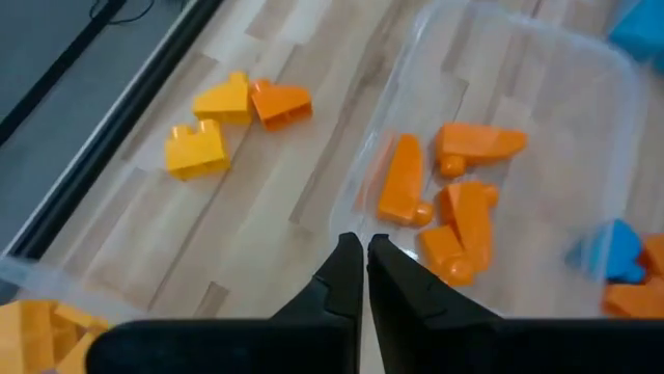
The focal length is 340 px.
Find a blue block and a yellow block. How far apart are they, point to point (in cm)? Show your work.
Blue block: pixel (584, 259), depth ≈ 37.5 cm
Yellow block: pixel (222, 105), depth ≈ 39.1 cm
Gap in the image plane ≈ 44.9 cm
Depth gap = 39.1 - 37.5 = 1.6 cm
Straight-line distance = √(gap in the image plane² + depth gap²) = √(44.9² + 1.6²) = 44.9 cm
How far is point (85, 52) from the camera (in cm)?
144.0
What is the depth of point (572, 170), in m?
0.405
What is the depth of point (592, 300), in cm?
36.2
